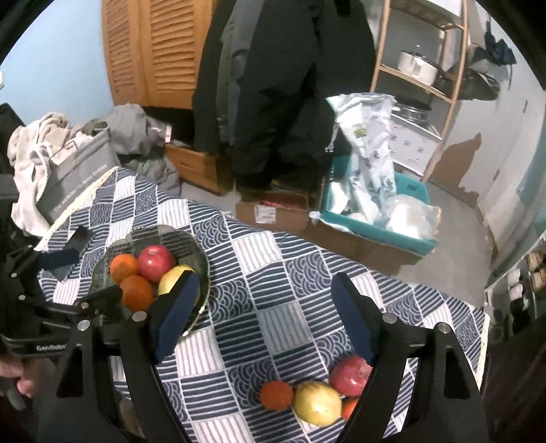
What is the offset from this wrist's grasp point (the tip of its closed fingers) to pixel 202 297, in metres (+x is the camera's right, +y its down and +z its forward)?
(-0.092, 0.078, 0.159)

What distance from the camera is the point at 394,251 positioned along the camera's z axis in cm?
49.9

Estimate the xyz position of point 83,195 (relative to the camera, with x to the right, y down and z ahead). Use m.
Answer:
(-0.534, -0.074, 0.449)

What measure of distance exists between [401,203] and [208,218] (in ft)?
1.610

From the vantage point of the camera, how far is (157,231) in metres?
0.411

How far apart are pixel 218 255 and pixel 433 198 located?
1531mm

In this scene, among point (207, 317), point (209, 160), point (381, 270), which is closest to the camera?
point (207, 317)

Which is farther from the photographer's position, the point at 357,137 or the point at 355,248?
the point at 355,248

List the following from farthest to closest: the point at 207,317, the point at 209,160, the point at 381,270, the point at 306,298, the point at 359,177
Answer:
the point at 209,160 > the point at 381,270 > the point at 359,177 > the point at 306,298 > the point at 207,317

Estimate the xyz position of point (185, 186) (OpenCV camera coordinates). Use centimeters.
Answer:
(-41.2, -17.6, 103.7)

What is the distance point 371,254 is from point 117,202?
2.344 feet

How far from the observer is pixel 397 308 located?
1.036 feet

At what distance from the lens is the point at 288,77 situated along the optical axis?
423 mm

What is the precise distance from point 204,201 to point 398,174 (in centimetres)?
84.2

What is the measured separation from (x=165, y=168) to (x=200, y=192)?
0.723 feet

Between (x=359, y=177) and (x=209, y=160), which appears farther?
(x=209, y=160)

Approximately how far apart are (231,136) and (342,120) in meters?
0.327

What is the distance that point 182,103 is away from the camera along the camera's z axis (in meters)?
0.697

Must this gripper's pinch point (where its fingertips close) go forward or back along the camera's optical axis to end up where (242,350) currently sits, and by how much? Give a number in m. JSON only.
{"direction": "forward", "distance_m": 0.137}

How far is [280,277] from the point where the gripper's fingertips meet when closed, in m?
0.229

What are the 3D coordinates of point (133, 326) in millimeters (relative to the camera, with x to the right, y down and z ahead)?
(-52, 43, 65)

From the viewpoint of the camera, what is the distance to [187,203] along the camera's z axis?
44.9cm

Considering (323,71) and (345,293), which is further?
(323,71)

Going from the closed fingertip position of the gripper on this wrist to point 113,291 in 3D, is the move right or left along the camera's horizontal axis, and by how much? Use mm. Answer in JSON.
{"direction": "left", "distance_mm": 132}

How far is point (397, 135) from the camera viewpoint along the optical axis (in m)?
0.556

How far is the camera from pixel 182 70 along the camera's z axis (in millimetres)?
587

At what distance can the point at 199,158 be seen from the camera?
872 mm
